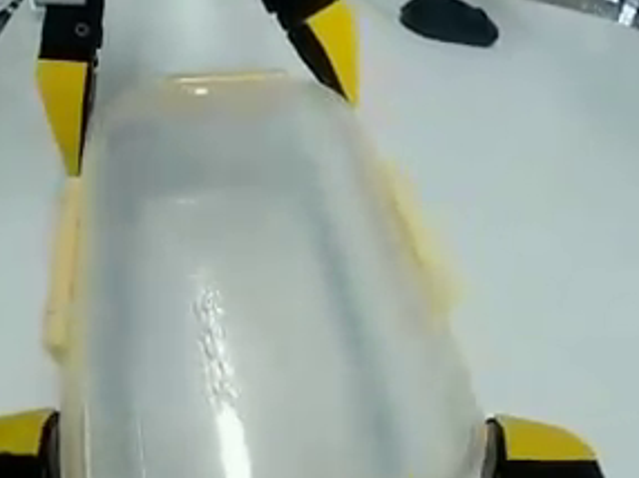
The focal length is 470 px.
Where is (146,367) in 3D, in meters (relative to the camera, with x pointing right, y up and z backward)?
(-0.061, -0.048, -0.158)

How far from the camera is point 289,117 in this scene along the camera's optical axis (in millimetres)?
205

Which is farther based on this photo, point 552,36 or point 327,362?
point 552,36

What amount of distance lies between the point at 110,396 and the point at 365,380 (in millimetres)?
91

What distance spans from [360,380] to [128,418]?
8.3 centimetres

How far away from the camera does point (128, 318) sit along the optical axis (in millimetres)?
167

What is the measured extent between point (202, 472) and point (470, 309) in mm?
152

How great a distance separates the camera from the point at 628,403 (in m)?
0.208

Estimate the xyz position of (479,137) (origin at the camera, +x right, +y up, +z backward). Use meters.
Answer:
(0.117, 0.071, -0.323)

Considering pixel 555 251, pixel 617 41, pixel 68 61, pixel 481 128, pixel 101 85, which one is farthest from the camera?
pixel 617 41

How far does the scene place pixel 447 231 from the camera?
0.262m

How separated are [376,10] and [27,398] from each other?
1.457 feet

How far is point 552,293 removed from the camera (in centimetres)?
24.6

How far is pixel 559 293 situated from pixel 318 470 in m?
0.176

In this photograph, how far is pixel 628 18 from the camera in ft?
11.015

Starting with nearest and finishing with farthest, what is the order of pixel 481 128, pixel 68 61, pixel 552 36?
pixel 68 61
pixel 481 128
pixel 552 36

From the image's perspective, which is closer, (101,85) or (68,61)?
(68,61)

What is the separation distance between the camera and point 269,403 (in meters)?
0.159

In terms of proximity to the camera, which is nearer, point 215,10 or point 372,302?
point 372,302

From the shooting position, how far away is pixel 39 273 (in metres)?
0.198

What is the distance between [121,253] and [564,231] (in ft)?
0.856

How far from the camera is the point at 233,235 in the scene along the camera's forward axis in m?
0.199

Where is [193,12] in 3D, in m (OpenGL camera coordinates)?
(-0.111, 0.204, -0.377)
